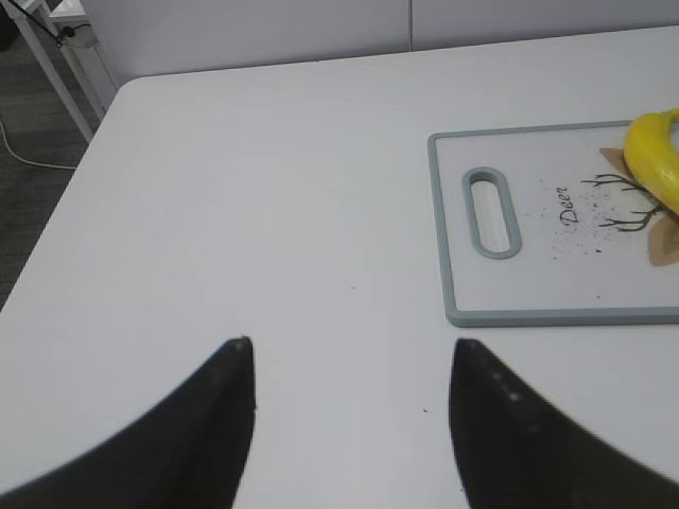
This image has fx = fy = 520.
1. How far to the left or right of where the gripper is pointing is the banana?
right: 256 mm
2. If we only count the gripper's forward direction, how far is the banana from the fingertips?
around 338 mm
